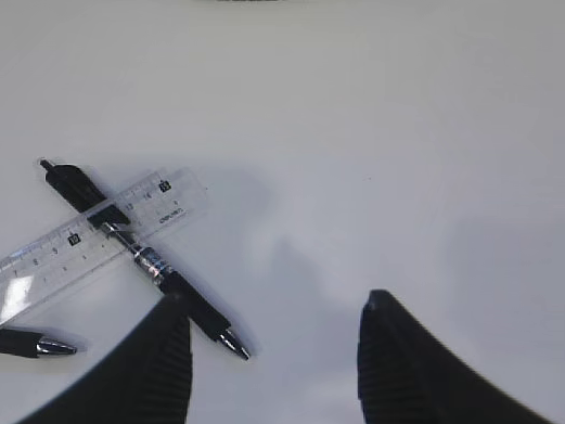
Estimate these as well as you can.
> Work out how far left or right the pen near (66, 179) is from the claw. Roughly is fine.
Left 10 cm.
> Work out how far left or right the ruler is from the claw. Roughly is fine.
Left 10 cm.
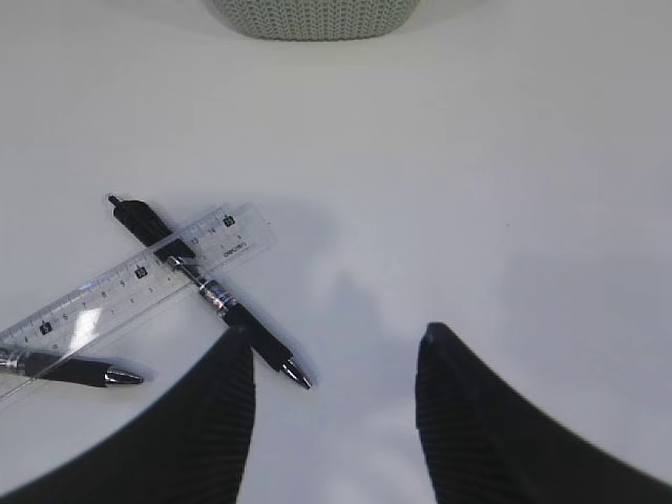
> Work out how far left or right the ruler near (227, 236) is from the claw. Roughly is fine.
Left 5 cm.
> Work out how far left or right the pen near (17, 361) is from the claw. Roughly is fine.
Left 15 cm.
